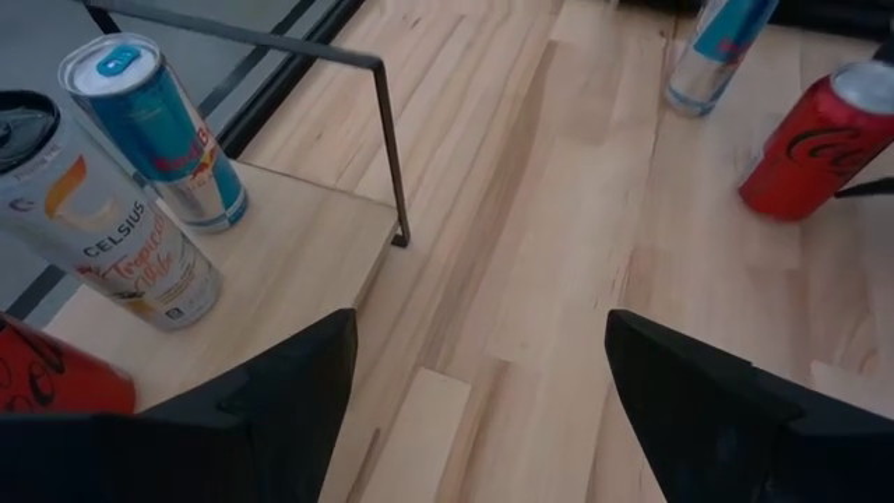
Position of the black lid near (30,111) w.r.t. the fingertips, camera axes x right, y down, z forward, in m.
(-0.196, -0.083, 0.089)

